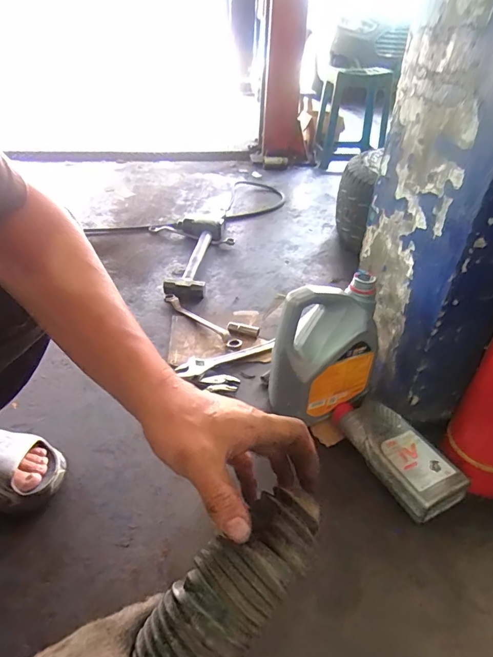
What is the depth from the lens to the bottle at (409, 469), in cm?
69.4
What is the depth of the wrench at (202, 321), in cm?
102.1
